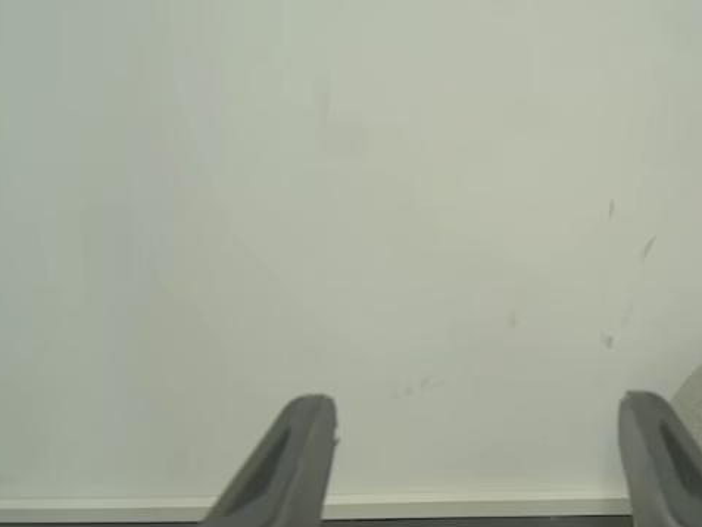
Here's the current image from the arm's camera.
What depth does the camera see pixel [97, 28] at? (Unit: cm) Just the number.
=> 64.4
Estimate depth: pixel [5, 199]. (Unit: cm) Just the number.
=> 72.6
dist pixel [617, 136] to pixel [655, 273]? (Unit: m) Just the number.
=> 0.122
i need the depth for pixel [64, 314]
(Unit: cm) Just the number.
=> 76.1
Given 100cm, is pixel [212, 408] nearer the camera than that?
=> Yes
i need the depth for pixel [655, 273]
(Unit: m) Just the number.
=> 0.597
